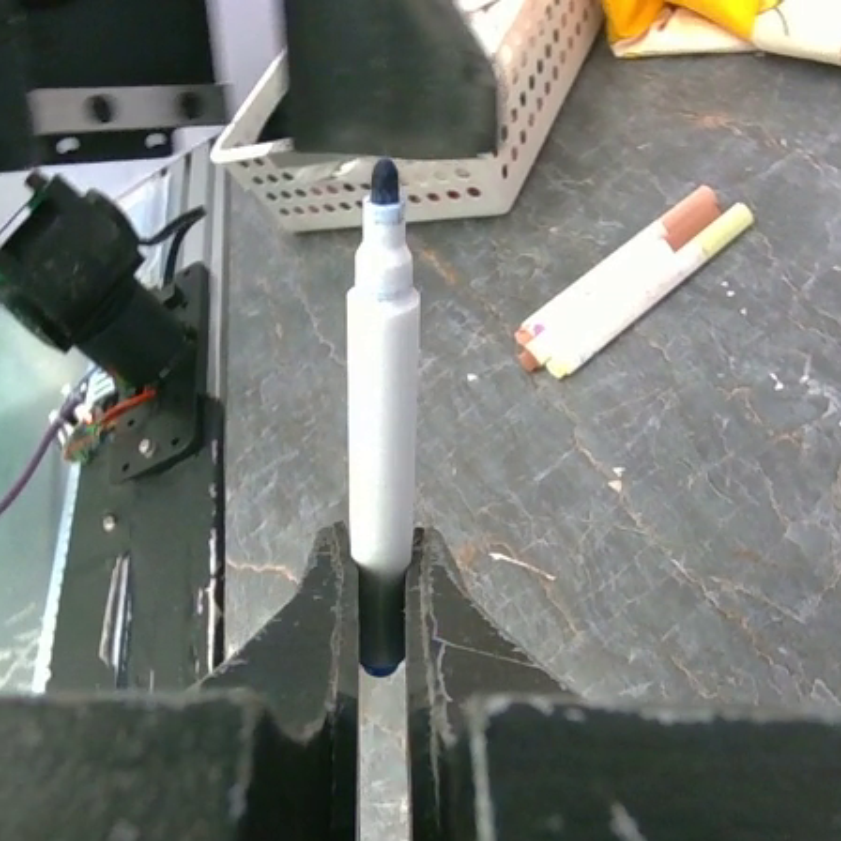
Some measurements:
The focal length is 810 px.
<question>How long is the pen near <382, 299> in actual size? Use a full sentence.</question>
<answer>At full length, the pen near <382, 299> measures close to 59 millimetres.</answer>
